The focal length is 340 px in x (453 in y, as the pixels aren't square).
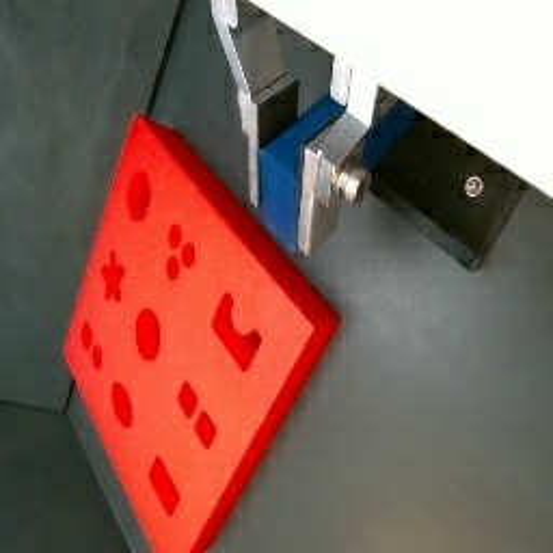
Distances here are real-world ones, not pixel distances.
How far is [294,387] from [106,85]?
30.2 centimetres

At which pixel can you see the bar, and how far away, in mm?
(294, 178), 129 mm

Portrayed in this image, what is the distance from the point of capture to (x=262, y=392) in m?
0.24

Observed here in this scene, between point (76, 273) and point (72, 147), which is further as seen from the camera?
point (76, 273)

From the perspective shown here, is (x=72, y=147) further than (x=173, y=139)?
Yes

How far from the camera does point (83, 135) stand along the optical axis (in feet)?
1.20

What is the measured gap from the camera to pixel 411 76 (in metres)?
0.07

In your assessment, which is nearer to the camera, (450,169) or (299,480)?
(450,169)

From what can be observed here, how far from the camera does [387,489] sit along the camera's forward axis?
242 millimetres

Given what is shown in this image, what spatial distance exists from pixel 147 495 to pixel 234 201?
218 mm

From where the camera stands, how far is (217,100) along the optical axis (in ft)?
1.06

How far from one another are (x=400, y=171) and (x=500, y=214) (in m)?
0.06

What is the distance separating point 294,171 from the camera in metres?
0.13

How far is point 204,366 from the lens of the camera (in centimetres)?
26.9

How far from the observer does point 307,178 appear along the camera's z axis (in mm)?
121

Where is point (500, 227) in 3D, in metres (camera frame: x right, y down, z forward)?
(0.136, -0.022, 0.197)

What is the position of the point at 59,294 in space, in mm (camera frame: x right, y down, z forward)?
(-267, 15, 425)

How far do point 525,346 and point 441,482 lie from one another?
84 mm
